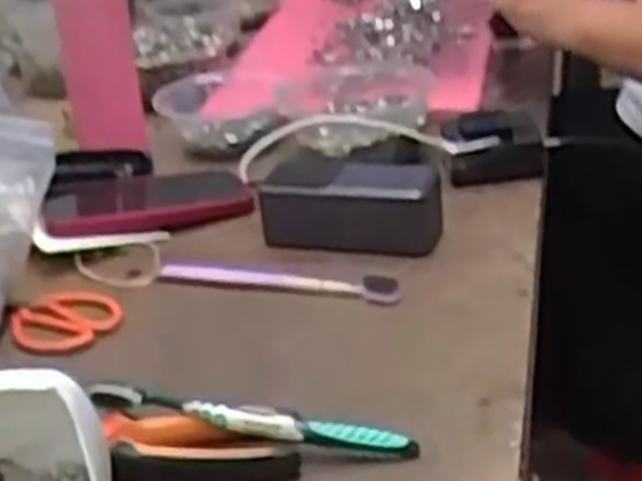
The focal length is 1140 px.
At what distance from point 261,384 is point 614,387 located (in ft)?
1.916

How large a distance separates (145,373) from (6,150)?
0.644 ft

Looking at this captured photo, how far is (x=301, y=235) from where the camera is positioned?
0.853 metres

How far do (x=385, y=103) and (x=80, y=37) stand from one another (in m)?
0.348

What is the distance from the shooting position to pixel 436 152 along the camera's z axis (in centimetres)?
93.0

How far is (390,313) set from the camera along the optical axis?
29.52 inches

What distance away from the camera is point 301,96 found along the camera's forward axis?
3.411ft

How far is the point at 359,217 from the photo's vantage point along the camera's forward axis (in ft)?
2.750

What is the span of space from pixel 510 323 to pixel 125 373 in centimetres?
25.3

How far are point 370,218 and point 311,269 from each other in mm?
63

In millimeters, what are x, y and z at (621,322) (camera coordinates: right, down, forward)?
(294, 80, 1101)

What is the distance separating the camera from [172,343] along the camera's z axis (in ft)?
2.506

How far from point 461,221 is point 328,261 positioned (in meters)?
0.116

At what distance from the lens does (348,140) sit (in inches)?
37.90

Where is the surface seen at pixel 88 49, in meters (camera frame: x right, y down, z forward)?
(-0.240, -0.196, 1.224)

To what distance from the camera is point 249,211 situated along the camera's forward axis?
904 millimetres

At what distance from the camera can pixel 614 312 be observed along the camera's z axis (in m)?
1.086

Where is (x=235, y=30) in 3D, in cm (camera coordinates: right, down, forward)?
(-9.4, -23.3, 131.4)
